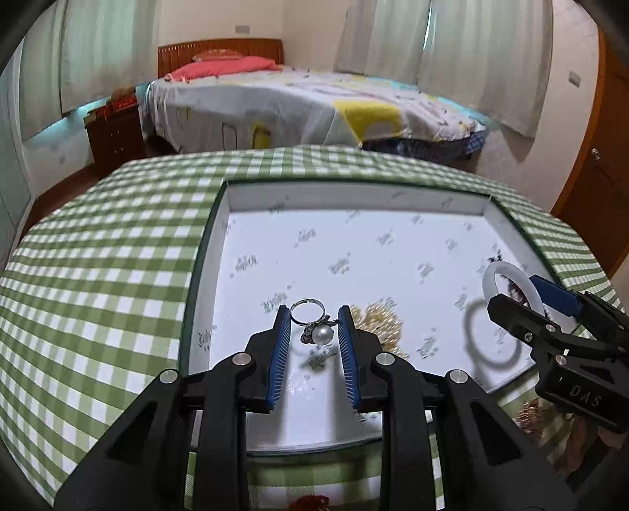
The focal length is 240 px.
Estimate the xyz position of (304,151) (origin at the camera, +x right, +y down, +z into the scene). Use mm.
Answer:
(-17, -163, 362)

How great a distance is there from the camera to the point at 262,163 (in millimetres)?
303

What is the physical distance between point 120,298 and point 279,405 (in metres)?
0.15

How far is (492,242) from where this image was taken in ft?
0.78

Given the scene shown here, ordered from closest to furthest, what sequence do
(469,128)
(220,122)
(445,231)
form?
1. (445,231)
2. (220,122)
3. (469,128)

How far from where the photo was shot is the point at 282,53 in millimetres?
1986

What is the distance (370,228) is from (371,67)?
6.249 feet

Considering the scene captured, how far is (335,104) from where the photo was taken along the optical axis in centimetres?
39.3

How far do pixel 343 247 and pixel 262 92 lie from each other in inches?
20.05

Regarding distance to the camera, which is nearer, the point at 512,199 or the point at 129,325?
the point at 129,325

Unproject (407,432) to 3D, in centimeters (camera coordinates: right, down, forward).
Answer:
(2.4, 4.6, 4.7)

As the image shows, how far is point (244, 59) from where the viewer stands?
1469 millimetres

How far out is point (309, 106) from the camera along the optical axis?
41.7cm

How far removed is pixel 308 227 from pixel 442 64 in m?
1.73

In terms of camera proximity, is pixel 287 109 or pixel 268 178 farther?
pixel 287 109

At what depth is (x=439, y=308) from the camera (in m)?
0.17

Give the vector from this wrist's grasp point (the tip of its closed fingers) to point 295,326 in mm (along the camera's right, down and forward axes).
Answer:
(-12, 11, 18)

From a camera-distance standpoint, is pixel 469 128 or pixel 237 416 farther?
pixel 469 128

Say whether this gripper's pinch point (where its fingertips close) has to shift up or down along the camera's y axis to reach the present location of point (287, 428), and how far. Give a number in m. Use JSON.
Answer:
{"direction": "down", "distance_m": 0.057}

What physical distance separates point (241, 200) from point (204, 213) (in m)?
0.04

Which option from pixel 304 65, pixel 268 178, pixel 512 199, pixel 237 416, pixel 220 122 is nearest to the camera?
pixel 237 416

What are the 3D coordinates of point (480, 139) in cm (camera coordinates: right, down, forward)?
(100.7, -69.6, 110.2)

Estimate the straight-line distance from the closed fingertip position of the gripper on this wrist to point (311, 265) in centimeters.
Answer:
6.3

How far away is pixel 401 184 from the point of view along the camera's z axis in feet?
0.78

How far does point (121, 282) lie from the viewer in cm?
15.3

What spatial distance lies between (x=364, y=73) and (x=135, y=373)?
6.971 feet

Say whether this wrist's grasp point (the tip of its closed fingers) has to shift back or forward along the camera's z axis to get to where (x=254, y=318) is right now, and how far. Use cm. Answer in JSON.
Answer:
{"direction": "forward", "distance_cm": 1.9}
